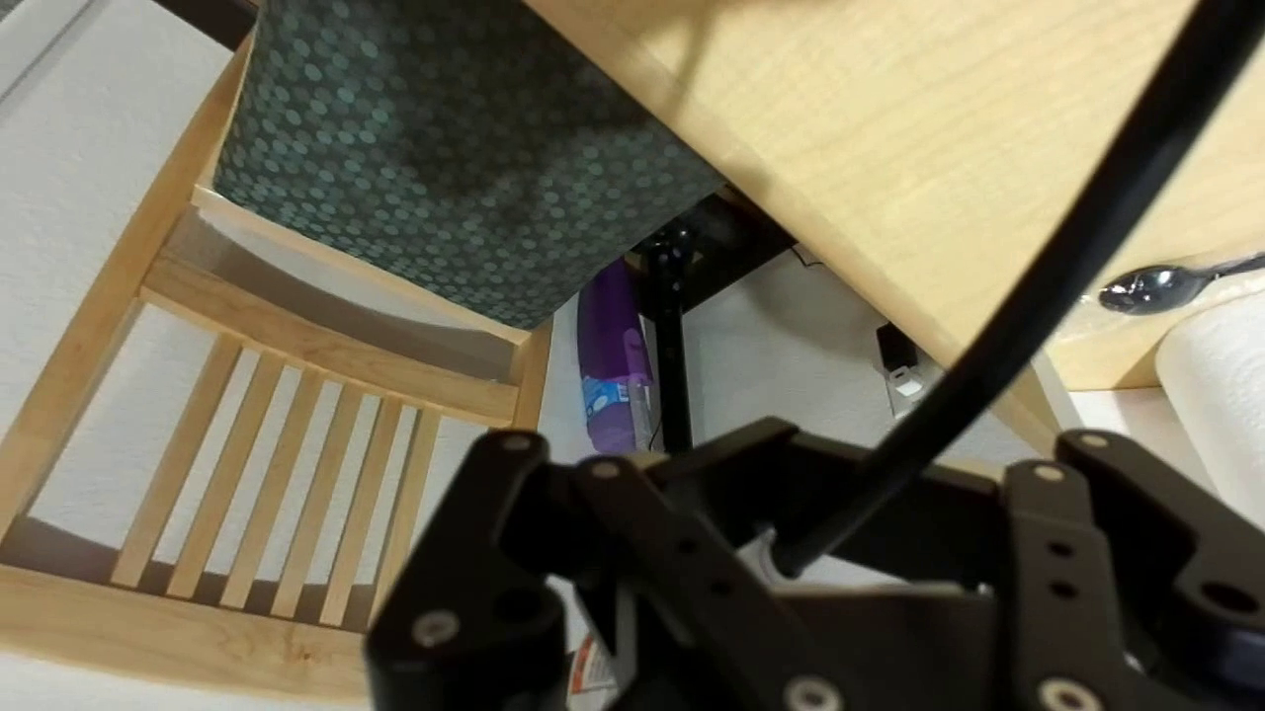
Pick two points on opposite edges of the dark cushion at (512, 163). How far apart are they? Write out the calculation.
Real span ~ 40.7 cm
Edge pixels: (254, 48), (657, 228)
Span in the image = sqrt((657 - 254)**2 + (228 - 48)**2) = 441 px
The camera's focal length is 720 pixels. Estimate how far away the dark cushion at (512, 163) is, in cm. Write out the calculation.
Depth = focal length * real span / span in the image = 720 * 40.7 / 441 = 66.4 cm
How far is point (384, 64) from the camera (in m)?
0.629
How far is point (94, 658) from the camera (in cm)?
58.5
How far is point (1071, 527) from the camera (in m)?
0.100
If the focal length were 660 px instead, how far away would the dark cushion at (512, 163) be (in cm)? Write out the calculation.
Depth = focal length * real span / span in the image = 660 * 40.7 / 441 = 60.9 cm
